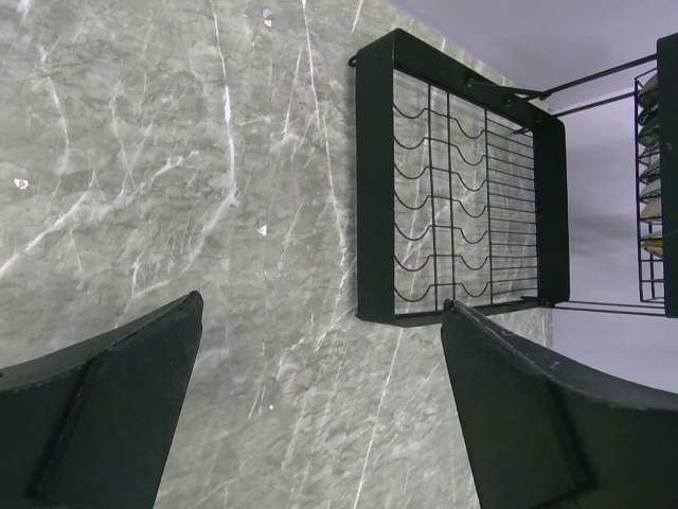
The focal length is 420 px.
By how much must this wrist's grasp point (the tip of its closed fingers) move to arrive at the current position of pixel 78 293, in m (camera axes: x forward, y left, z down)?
(0.132, 0.171, 0.007)

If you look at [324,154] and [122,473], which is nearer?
[122,473]

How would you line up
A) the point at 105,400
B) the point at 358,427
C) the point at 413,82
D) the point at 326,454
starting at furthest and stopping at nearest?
the point at 413,82 > the point at 358,427 > the point at 326,454 > the point at 105,400

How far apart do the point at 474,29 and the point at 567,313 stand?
20.33 inches

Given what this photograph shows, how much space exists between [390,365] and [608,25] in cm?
52.5

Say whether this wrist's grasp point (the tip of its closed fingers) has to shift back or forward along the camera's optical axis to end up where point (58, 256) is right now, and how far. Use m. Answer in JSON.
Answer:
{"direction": "forward", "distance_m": 0.125}

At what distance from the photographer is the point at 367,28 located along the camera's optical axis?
1.541 feet

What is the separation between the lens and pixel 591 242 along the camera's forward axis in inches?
29.00

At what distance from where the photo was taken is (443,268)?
516 millimetres

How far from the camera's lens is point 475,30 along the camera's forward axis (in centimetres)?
55.1

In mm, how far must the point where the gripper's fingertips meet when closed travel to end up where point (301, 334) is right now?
256

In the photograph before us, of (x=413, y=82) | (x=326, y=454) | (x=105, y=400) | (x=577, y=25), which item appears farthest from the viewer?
(x=577, y=25)

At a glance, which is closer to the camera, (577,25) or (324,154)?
(324,154)

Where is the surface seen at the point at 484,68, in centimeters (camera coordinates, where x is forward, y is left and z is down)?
(62.9, -22.5, -28.8)

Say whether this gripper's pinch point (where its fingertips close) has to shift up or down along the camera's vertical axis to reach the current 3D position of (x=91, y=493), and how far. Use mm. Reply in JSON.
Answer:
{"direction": "down", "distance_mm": 31}

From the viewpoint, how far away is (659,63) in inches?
15.06

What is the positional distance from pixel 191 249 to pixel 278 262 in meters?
0.082

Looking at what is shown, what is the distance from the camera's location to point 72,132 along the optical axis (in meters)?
0.282

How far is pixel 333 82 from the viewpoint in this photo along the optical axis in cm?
43.4

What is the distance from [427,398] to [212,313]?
305mm

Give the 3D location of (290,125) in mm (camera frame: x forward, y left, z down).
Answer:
(397, 45, -126)

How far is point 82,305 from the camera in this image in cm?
28.2

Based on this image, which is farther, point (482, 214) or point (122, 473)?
point (482, 214)

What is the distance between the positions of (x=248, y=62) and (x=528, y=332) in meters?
0.593

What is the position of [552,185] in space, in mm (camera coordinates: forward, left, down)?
(651, -340, -114)

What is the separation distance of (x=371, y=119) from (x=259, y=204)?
0.453 feet

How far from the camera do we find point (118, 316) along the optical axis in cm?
29.6
